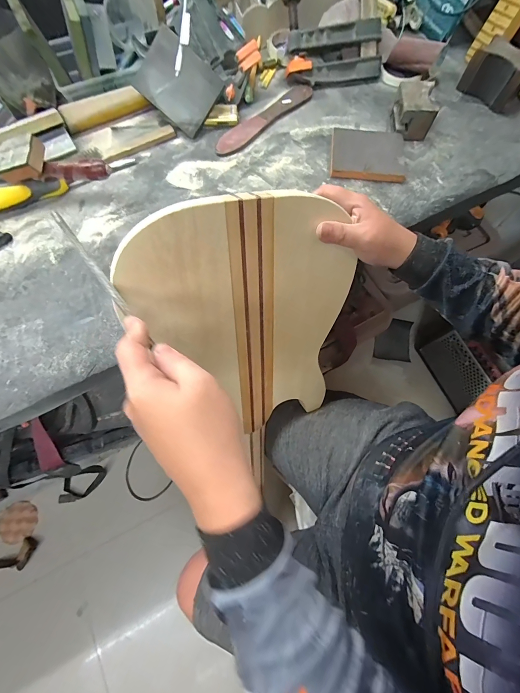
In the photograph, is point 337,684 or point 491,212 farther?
point 491,212

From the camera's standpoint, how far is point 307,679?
20.8 cm

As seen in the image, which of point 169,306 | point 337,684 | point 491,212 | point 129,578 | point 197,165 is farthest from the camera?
point 129,578

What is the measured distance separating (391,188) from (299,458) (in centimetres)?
49.3

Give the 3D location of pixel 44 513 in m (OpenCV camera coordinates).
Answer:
(-0.733, 0.568, 1.001)

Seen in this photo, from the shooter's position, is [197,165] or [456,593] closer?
[456,593]

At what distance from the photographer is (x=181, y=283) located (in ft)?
1.103

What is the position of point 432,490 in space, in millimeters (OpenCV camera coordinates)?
(175, 146, 298)

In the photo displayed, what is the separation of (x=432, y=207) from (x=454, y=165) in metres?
0.099

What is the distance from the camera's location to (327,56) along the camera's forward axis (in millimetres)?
551

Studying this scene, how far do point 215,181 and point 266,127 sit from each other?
14.3cm

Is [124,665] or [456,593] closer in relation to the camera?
[456,593]

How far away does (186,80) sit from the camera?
18.66 inches

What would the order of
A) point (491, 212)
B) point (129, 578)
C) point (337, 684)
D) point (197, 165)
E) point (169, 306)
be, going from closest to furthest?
point (337, 684) → point (169, 306) → point (197, 165) → point (491, 212) → point (129, 578)

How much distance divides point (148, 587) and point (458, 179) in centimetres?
142.6

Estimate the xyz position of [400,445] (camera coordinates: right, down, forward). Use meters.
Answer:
(0.197, 0.139, 0.413)

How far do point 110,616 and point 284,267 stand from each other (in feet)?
4.047

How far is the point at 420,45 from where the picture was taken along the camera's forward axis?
528 mm

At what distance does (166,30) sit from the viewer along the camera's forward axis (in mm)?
456

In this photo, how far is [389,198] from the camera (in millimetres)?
476

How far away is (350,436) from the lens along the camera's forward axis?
20.47 inches

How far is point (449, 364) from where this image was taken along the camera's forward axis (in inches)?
41.41

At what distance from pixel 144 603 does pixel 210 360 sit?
1.078m
